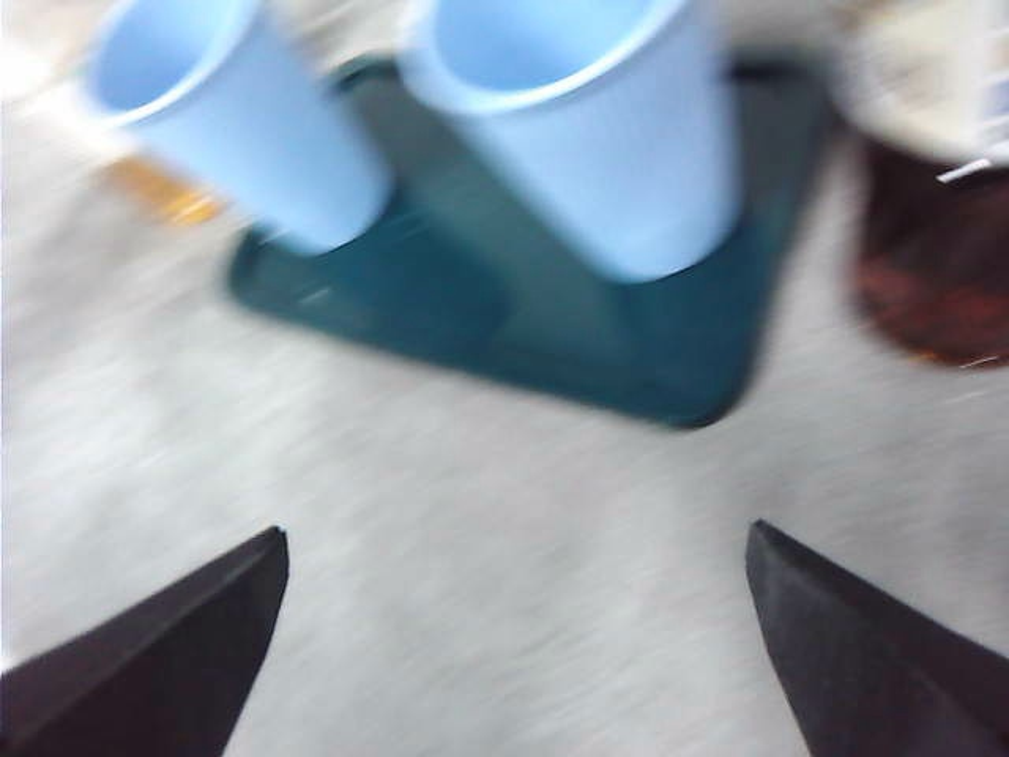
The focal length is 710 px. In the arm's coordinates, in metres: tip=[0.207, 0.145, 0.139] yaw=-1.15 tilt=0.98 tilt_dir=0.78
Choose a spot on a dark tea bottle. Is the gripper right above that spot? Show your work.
Dark tea bottle: pixel (930, 253)
Going straight down, the gripper lands at: (698, 650)
Error right in the image ≈ 0.082 m
Error up in the image ≈ 0.080 m
Image right, in the arm's axes = (cos(yaw), sin(yaw)) = (cos(-1.15), sin(-1.15)) = (0.408, -0.913)
Image up, in the arm's axes = (-sin(yaw), cos(yaw)) = (0.913, 0.408)
Move = error right · image right + error up · image up = 0.082 · (0.408, -0.913) + 0.080 · (0.913, 0.408) = (0.106, -0.042) m
New position = tip + move = (0.207, 0.145) + (0.106, -0.042) = (0.313, 0.103) m
Length of the move = √(0.106² + (-0.042)²) = 0.114 m
Lined up (within 0.02 m)? 0.114 ≥ 0.02, so no
